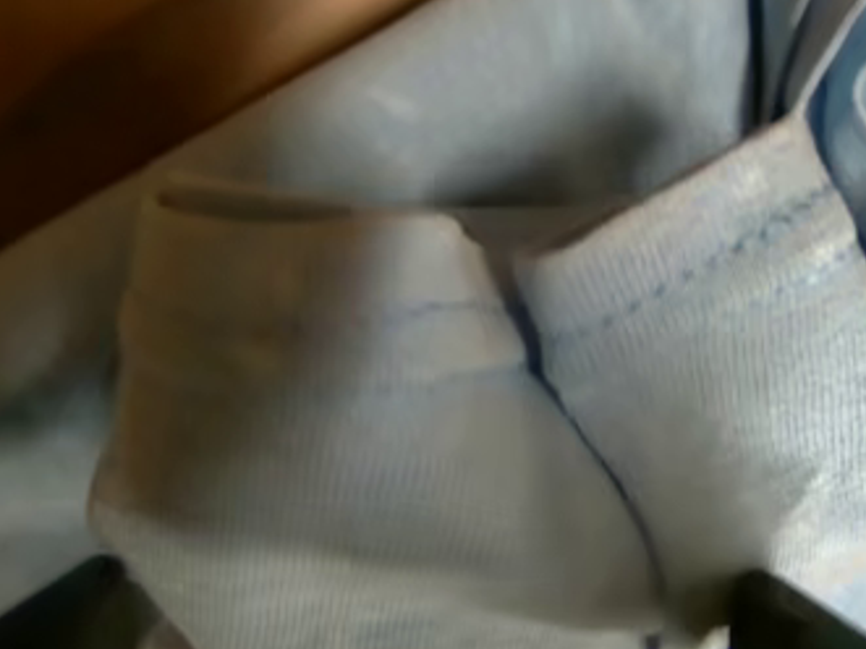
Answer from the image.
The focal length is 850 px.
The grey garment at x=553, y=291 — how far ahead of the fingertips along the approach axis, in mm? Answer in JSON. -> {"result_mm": 15}
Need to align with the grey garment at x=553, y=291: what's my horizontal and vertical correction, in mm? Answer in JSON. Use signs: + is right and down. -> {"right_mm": 14, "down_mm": -32}
